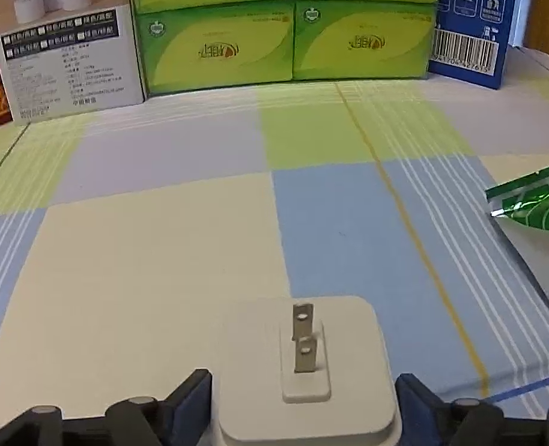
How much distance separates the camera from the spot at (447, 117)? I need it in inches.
13.4 in

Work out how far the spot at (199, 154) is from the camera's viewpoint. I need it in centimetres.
30.1 cm

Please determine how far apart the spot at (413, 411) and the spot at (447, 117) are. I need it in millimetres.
284 mm

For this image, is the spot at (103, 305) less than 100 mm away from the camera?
no

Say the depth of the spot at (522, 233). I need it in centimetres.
20.3 cm

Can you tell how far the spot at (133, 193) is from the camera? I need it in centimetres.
27.0 cm

